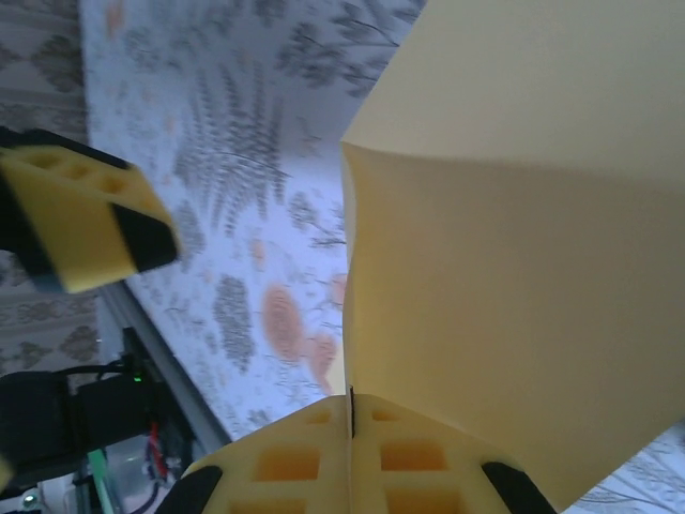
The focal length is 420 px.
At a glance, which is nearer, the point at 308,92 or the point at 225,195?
the point at 308,92

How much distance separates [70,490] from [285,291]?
4.373 ft

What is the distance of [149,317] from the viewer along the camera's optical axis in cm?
43.4

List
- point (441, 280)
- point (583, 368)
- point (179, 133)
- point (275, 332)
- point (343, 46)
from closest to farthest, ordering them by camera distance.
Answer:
point (583, 368) < point (441, 280) < point (343, 46) < point (275, 332) < point (179, 133)

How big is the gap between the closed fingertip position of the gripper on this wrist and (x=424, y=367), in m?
0.051

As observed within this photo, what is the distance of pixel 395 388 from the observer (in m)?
0.149

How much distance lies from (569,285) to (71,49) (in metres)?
0.666

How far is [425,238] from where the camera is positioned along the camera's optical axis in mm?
133

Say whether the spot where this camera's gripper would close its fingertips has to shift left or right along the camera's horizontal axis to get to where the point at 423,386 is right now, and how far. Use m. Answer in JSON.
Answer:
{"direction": "right", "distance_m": 0.025}

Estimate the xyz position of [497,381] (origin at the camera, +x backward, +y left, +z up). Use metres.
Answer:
(-0.119, -0.043, -0.036)

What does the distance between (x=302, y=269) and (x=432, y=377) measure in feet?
0.274

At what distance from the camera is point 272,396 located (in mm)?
233

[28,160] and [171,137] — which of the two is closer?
[28,160]

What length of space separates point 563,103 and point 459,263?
0.050 metres

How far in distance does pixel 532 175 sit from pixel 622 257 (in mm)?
29

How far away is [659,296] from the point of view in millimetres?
87

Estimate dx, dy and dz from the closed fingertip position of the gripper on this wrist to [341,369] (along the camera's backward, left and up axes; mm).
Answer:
(-88, 3, -13)

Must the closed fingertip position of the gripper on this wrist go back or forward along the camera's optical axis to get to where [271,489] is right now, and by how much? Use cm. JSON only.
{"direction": "back", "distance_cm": 3.6}

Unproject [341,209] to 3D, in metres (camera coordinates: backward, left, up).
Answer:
(-0.168, 0.002, 0.019)

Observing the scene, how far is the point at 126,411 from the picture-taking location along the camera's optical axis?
1.286 ft

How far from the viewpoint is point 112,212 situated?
136mm

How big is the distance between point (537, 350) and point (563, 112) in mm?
60

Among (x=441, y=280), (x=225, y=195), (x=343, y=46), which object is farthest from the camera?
(x=225, y=195)

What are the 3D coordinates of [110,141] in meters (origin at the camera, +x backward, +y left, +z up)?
(-0.467, 0.265, 0.129)

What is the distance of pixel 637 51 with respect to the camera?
0.086 metres

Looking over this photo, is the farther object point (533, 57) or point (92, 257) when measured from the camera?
point (92, 257)

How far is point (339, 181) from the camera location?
0.167 meters
